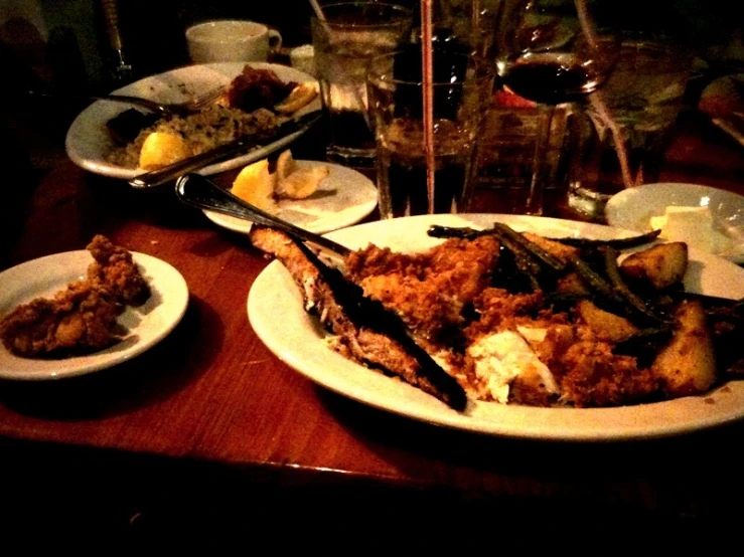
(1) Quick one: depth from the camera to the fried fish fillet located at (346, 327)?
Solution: Roughly 61.8 cm
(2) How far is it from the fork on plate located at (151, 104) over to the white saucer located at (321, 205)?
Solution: Roughly 28.1 cm
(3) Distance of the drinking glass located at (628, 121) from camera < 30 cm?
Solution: No
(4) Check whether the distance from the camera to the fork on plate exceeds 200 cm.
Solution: No
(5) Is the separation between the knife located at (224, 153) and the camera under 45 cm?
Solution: No
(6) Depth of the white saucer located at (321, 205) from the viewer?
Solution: Roughly 80.1 cm
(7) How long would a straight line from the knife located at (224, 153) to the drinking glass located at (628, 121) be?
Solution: Roughly 35.5 cm
